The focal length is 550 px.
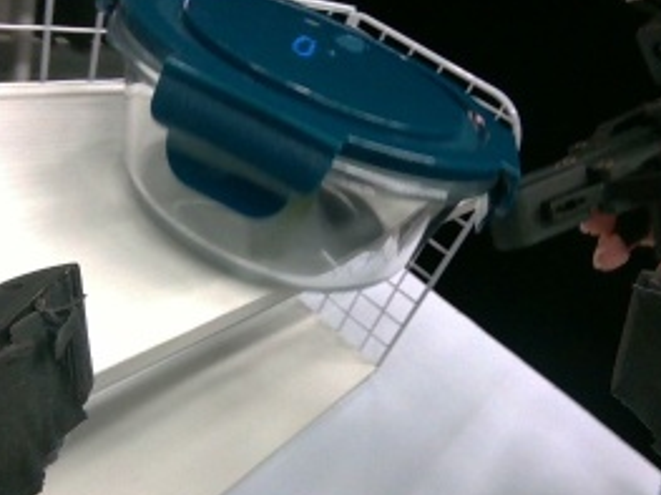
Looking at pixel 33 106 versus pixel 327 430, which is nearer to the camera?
pixel 33 106

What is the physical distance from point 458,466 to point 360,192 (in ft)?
1.11

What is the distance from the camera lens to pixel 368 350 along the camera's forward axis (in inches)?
19.81

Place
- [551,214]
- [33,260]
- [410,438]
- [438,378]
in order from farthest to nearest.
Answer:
[438,378] → [410,438] → [551,214] → [33,260]

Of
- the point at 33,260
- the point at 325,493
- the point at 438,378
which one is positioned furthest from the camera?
the point at 438,378

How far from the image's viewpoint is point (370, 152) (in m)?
0.17

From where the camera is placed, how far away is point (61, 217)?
18.0cm

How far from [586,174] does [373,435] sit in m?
0.28

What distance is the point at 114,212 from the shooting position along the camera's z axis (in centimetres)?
19.3

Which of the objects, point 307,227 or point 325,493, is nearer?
point 307,227

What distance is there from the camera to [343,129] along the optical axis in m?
0.17

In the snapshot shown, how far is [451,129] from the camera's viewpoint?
20.2 centimetres

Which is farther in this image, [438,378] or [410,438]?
[438,378]

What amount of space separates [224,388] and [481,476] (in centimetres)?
22.1

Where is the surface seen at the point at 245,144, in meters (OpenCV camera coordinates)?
(-0.026, -0.031, 0.164)

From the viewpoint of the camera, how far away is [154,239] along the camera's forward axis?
7.47 inches

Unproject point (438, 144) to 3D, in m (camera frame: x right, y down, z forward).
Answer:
(0.037, -0.035, 0.190)

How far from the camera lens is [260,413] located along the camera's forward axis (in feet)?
1.24

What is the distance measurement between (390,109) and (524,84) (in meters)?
1.09

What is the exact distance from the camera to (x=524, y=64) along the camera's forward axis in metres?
1.16

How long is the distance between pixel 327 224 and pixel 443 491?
0.31 meters

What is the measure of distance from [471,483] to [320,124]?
14.22 inches

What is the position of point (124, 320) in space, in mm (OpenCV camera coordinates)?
(-60, 21, 155)
